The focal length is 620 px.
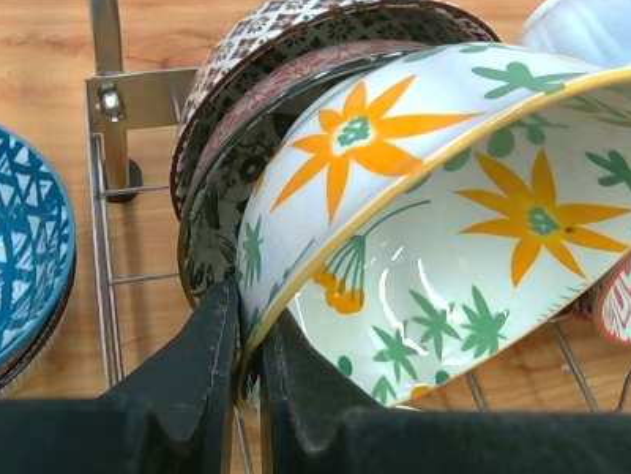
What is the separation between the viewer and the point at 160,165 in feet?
0.97

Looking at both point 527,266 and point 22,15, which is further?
point 22,15

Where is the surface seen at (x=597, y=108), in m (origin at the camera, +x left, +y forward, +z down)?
(-0.064, 0.146, -0.029)

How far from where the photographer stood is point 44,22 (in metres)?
0.33

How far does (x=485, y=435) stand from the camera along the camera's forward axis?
36mm

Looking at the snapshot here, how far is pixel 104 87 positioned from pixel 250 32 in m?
0.08

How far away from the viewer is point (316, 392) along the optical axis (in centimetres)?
8.6

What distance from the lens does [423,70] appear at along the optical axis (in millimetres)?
117

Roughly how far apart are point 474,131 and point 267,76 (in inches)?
3.14

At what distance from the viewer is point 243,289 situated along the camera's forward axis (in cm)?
12.4

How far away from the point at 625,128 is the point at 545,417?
0.13 metres

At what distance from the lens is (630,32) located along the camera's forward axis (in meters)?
0.19

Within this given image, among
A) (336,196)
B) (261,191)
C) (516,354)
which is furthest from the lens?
(516,354)

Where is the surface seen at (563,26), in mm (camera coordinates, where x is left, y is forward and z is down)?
(-81, 208, -69)

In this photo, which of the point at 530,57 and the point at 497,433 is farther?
the point at 530,57

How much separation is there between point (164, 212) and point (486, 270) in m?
0.15

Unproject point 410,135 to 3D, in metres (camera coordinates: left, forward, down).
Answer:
(-0.015, 0.103, -0.017)

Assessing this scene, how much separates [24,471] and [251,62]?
143 mm

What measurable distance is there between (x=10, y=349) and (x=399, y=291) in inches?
4.40

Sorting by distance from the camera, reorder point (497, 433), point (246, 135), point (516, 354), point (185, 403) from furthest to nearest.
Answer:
point (516, 354)
point (246, 135)
point (185, 403)
point (497, 433)

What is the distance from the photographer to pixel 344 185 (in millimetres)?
105

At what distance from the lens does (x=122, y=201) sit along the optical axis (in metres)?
0.28

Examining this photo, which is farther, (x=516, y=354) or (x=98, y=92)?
(x=516, y=354)
